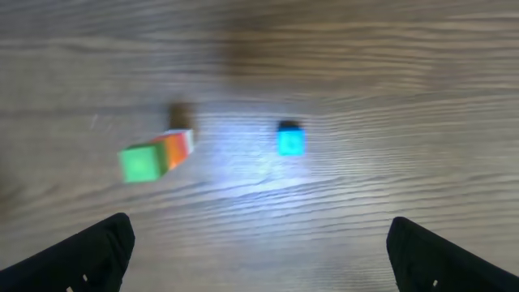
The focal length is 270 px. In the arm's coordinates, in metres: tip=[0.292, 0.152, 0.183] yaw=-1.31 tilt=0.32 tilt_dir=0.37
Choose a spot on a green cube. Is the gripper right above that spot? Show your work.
Green cube: at (139, 162)
Spot straight below the gripper: (267, 144)
Gap right in the image ≈ -0.094 m
Gap up in the image ≈ 0.000 m
Image right, in the arm's axes = (cos(yaw), sin(yaw)) = (cos(-1.31), sin(-1.31)) = (0.258, -0.966)
Image up, in the arm's axes = (-sin(yaw), cos(yaw)) = (0.966, 0.258)
Move = gap right × image right + gap up × image up = -0.094 × (0.258, -0.966) + 0.000 × (0.966, 0.258) = (-0.024, 0.091) m
Target = tip + move = (0.292, 0.152) + (-0.024, 0.091) = (0.268, 0.243) m
Distance to move = √((-0.024)² + 0.091²) = 0.094 m
Lined up (within 0.02 m)? 0.094 ≥ 0.02, so no
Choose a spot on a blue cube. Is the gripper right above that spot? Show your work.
Blue cube: at (289, 139)
Spot straight below the gripper: (267, 144)
Gap right in the image ≈ 0.023 m
Gap up in the image ≈ 0.009 m
Image right, in the arm's axes = (cos(yaw), sin(yaw)) = (cos(-1.31), sin(-1.31)) = (0.258, -0.966)
Image up, in the arm's axes = (-sin(yaw), cos(yaw)) = (0.966, 0.258)
Move = gap right × image right + gap up × image up = 0.023 × (0.258, -0.966) + 0.009 × (0.966, 0.258) = (0.015, -0.020) m
Target = tip + move = (0.292, 0.152) + (0.015, -0.020) = (0.307, 0.132) m
Distance to move = √(0.015² + (-0.020)²) = 0.025 m
Lined up (within 0.02 m)? 0.025 ≥ 0.02, so no
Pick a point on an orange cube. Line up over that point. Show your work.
Orange cube: at (173, 149)
Spot straight below the gripper: (267, 144)
Gap right in the image ≈ -0.083 m
Gap up in the image ≈ 0.003 m
Image right, in the arm's axes = (cos(yaw), sin(yaw)) = (cos(-1.31), sin(-1.31)) = (0.258, -0.966)
Image up, in the arm's axes = (-sin(yaw), cos(yaw)) = (0.966, 0.258)
Move = gap right × image right + gap up × image up = -0.083 × (0.258, -0.966) + 0.003 × (0.966, 0.258) = (-0.019, 0.081) m
Target = tip + move = (0.292, 0.152) + (-0.019, 0.081) = (0.273, 0.233) m
Distance to move = √((-0.019)² + 0.081²) = 0.083 m
Lined up before the move (within 0.02 m)? 0.083 ≥ 0.02, so no
